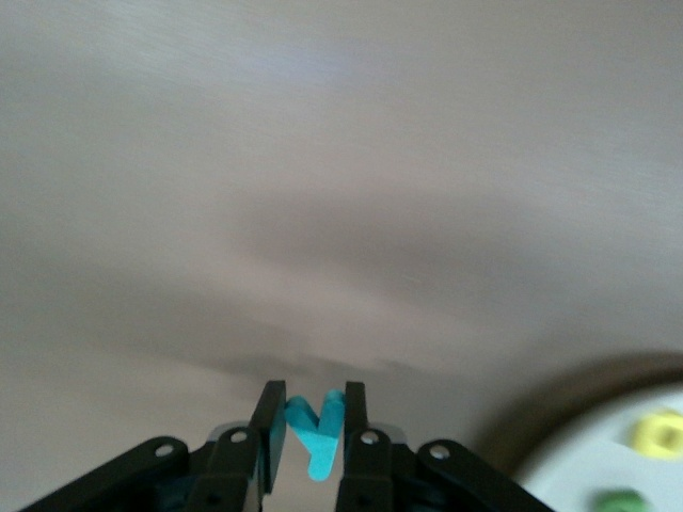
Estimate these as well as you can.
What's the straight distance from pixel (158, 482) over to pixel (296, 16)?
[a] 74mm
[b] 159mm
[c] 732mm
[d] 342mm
[b] 159mm
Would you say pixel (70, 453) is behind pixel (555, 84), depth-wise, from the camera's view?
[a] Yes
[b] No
[a] Yes
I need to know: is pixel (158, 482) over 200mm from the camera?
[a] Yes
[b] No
[b] No
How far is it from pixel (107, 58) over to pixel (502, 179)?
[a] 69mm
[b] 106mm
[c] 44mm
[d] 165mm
[d] 165mm
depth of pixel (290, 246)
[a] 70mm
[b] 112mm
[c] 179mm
[c] 179mm
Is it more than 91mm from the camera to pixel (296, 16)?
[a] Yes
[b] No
[a] Yes
